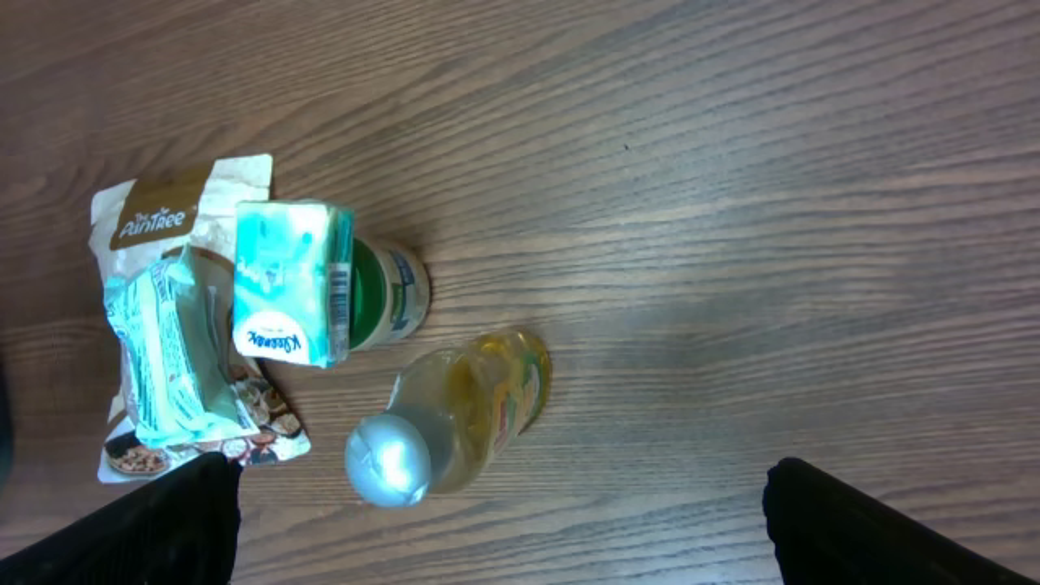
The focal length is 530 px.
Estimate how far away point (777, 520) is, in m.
0.093
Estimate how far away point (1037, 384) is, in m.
0.256
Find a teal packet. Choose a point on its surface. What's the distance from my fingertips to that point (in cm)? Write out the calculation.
Where the fingertips would meet: at (514, 483), depth ≈ 9.5 cm
Teal packet: at (294, 249), depth ≈ 23.8 cm
Ahead = object depth - fingertip depth = 23.8 - 9.5 = 14.3 cm
Right of the fingertips ≈ -10.0 cm
Down from the fingertips ≈ -5.3 cm
Distance = sqrt(ahead^2 + right^2 + down^2) = sqrt(14.3^2 + (-10.0)^2 + (-5.3)^2) = 18.2 cm
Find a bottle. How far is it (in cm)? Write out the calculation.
Location: (472, 390)
Edges: (404, 370), (491, 459)
Size in pixels = sqrt((491 - 404)^2 + (459 - 370)^2) = 124 px
Real size ≈ 5.1 cm
Depth = focal length * real size / size in pixels = 530 * 5.1 / 124 = 21.8 cm
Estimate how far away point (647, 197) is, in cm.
30.6
